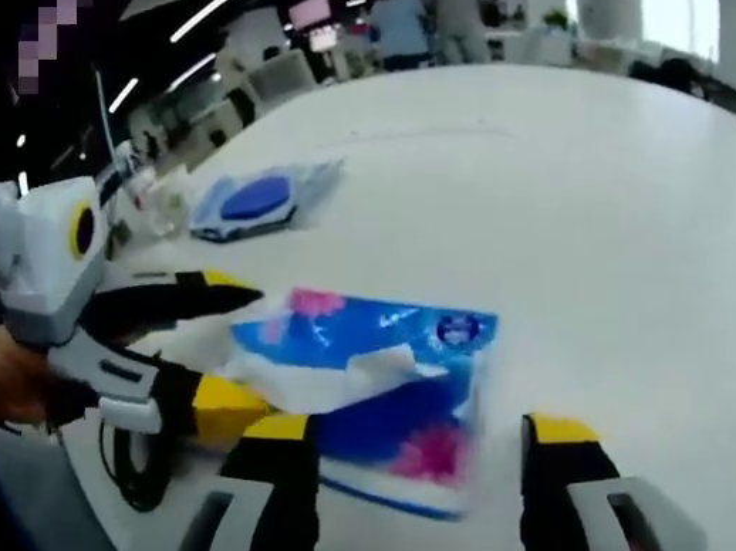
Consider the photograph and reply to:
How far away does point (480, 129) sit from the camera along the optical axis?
337 mm

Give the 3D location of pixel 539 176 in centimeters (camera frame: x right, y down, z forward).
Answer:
(15.7, -9.5, 23.9)

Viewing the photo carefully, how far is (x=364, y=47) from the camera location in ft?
12.27

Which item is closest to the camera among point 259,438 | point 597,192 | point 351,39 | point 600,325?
point 259,438

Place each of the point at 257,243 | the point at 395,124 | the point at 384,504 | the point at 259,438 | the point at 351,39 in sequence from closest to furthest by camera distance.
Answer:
the point at 259,438
the point at 384,504
the point at 257,243
the point at 395,124
the point at 351,39

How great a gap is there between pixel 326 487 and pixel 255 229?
0.25 m

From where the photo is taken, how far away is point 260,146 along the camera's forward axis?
567 millimetres

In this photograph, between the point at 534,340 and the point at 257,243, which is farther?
the point at 257,243

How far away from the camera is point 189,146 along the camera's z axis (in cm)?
391.2

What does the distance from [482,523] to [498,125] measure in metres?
0.41

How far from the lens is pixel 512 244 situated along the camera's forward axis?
0.633ft

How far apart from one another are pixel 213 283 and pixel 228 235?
155 millimetres

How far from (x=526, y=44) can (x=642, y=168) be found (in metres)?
2.73

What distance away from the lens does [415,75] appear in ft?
2.29

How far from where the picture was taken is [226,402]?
120mm

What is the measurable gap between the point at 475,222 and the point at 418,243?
0.158 feet

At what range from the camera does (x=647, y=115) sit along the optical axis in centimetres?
29.7

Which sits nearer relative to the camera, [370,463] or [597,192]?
[370,463]

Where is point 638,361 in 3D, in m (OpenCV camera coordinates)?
(0.144, 0.047, 0.109)

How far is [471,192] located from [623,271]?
145 millimetres

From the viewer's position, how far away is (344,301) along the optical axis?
0.615ft

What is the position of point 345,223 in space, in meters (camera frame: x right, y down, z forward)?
(-0.020, -0.046, 0.266)

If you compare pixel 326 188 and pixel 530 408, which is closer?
pixel 530 408
